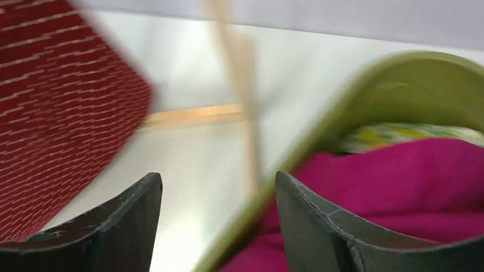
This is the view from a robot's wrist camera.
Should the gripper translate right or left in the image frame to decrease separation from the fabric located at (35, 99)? left
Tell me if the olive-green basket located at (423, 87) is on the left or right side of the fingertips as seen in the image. right
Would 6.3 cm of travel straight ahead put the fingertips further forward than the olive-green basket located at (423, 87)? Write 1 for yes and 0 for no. 0
